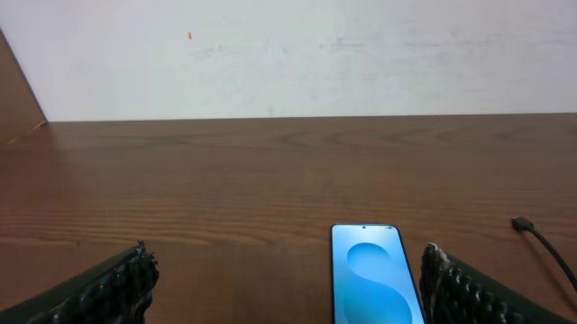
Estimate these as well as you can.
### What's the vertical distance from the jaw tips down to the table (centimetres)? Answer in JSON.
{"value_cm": 16.6}

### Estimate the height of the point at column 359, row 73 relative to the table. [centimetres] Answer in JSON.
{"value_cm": 8.9}

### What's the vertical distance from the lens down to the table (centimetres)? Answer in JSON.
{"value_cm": 24.5}

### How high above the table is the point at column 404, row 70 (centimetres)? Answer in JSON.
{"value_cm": 9.2}

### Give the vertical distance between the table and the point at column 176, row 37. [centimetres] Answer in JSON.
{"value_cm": 16.3}

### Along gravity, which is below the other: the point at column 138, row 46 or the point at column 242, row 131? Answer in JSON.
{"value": "point at column 242, row 131"}

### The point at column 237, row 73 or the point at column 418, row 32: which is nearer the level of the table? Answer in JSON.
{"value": "point at column 237, row 73"}

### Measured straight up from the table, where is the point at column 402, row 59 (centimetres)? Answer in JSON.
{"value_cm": 11.3}

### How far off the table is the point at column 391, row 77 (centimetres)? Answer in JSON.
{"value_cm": 7.9}

